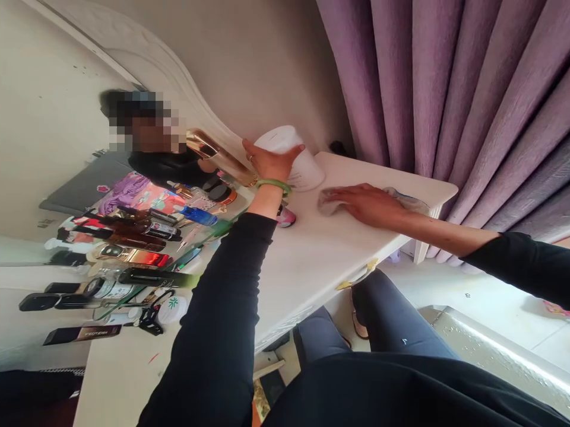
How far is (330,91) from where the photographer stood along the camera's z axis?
0.504 metres

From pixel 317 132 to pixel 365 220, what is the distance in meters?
0.401

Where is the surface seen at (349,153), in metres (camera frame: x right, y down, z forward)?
(0.213, -0.263, 0.611)

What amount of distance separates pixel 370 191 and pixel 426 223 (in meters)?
0.115

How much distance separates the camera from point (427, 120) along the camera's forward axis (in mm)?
287

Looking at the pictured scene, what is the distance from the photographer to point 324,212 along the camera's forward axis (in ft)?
1.318

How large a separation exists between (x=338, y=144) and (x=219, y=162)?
39.9cm

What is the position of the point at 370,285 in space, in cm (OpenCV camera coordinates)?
(25.3, 28.3, 53.5)

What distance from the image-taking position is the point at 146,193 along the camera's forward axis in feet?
6.455

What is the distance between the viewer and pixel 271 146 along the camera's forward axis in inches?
14.61

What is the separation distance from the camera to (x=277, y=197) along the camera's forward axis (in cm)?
32.0

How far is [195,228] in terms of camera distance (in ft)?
1.421

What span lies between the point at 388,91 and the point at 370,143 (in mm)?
151

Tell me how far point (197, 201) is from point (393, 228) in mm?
415

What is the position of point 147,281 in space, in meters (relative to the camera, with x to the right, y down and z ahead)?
(-0.270, 0.176, 0.365)

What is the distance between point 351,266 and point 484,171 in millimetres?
303

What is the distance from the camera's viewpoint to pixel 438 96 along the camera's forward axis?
258 mm

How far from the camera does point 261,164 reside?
0.348 m
